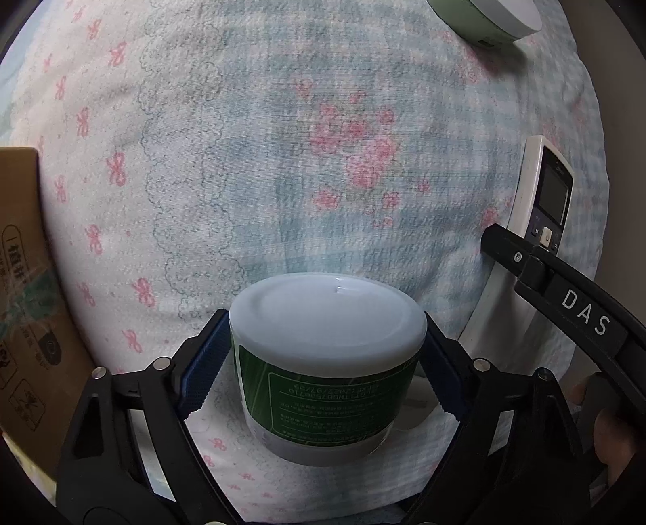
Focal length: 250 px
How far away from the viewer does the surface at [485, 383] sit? around 59 mm
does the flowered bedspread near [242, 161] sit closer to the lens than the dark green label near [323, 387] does no
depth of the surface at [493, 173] around 143 mm
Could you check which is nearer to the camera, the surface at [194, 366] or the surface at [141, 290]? the surface at [194, 366]
